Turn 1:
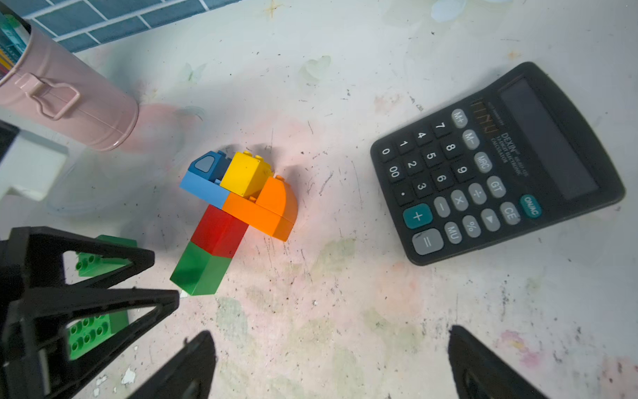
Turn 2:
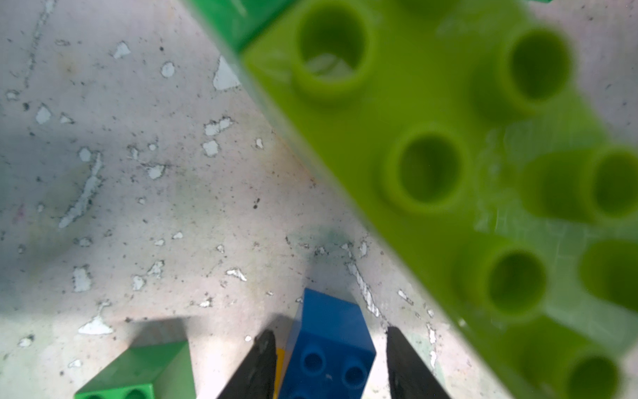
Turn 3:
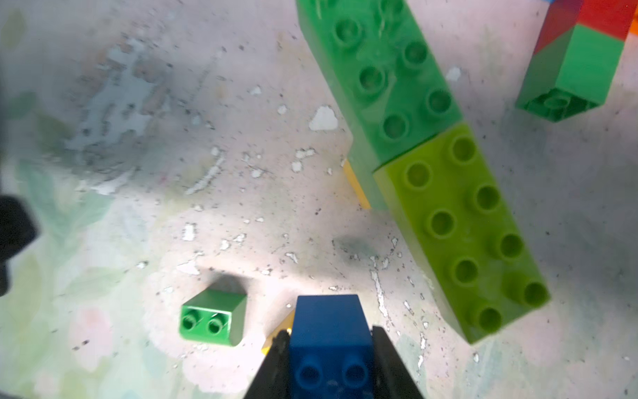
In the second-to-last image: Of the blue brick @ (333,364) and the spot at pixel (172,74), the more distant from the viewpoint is the spot at pixel (172,74).
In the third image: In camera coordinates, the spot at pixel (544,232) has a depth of 168 mm.
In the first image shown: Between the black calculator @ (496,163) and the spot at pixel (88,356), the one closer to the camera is the spot at pixel (88,356).
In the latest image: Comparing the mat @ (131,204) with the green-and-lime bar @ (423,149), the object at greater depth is the mat.
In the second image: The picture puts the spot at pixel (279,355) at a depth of 118 mm.
